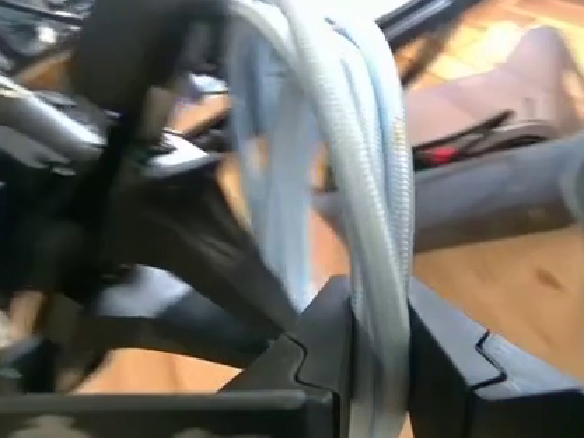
(1) Give the depth of the spot at (160, 288) relative to the camera.
Solution: 179 mm
(2) Could you estimate how far the spot at (62, 202) is from the camera?
Solution: 153 mm
(3) Does the spot at (395, 276) lie farther from the camera than the spot at (16, 7)? (Y/N)
Solution: N
(4) From where the camera sits, does the spot at (450, 84) lie nearer than the spot at (90, 248)? (Y/N)
Solution: N
(5) Based on this photo, what's the distance between the spot at (62, 202) and the spot at (160, 288)?
Solution: 47 mm
(6) please estimate depth for the spot at (321, 51)
Solution: 83 mm
(7) Straight-line distance, the spot at (450, 84) to the spot at (395, 276)?
Solution: 354 mm
